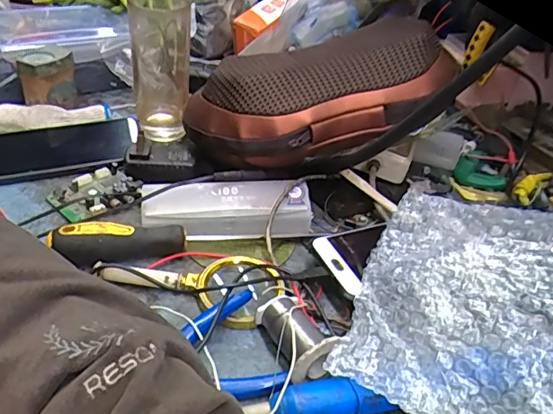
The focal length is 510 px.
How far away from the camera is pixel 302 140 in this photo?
466 mm

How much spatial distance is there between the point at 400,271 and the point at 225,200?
0.603 feet

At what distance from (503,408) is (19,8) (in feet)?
2.851

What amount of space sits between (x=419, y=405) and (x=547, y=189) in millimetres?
351

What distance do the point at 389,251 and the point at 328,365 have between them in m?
0.106

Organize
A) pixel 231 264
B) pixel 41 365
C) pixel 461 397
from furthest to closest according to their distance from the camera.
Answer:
pixel 231 264, pixel 461 397, pixel 41 365

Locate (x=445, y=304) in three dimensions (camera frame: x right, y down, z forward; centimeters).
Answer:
(10.9, 6.3, 32.9)

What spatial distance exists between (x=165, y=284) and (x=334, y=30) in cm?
43.7

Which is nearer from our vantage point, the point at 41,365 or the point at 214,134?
the point at 41,365

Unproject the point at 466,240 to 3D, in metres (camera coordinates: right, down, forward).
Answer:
(0.132, 0.023, 0.354)

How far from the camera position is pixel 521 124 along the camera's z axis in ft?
1.938

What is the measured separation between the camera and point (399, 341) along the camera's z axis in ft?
1.100

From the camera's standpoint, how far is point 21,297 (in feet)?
0.849

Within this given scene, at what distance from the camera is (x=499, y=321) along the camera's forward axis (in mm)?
309

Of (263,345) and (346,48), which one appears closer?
(263,345)

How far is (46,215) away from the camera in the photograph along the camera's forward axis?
0.478 meters

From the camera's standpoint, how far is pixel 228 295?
0.386m

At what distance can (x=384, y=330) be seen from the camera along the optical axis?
1.110ft

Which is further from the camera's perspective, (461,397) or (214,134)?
(214,134)

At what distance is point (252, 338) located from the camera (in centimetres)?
38.7

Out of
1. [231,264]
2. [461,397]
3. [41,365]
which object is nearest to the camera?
[41,365]

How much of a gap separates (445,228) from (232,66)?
254 millimetres

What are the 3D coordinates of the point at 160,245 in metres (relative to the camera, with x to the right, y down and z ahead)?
(-0.100, 0.033, 0.438)
